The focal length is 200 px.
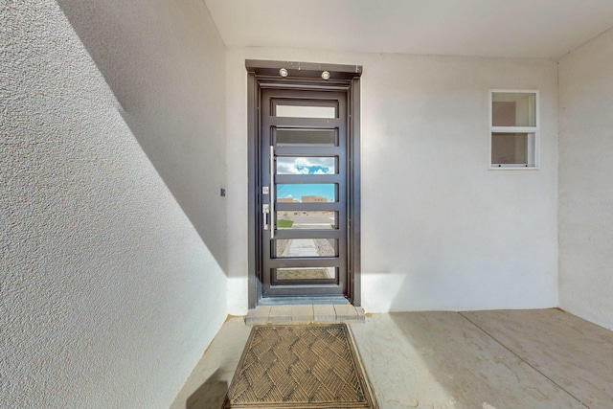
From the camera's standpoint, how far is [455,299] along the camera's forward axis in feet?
6.94

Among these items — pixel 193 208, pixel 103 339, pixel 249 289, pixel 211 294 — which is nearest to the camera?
pixel 103 339

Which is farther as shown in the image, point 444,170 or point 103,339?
point 444,170

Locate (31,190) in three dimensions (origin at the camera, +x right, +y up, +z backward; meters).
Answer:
(-0.79, 0.04, -0.57)

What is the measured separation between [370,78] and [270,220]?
5.88 ft

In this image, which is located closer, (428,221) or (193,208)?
(193,208)

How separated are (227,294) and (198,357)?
0.60m

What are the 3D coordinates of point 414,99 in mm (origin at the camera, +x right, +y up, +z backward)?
(1120, 1095, -2072)

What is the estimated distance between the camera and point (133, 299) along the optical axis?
2.98 ft

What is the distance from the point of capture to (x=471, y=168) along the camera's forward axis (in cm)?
210

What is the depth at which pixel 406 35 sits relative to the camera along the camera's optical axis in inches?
72.3

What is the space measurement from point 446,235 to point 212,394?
2.40 metres

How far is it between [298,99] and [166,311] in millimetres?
2140

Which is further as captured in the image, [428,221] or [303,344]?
[428,221]

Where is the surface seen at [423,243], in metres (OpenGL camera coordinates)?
(1.24, -0.42, -2.11)

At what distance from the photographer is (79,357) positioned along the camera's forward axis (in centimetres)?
69

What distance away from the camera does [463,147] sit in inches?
82.5

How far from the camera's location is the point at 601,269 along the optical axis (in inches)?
73.0

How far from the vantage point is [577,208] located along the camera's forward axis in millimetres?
2004

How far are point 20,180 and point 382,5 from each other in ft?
7.37

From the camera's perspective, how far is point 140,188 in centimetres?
95

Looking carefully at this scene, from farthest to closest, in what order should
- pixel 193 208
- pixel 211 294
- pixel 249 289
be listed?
pixel 249 289
pixel 211 294
pixel 193 208

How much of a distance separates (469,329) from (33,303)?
2725 millimetres
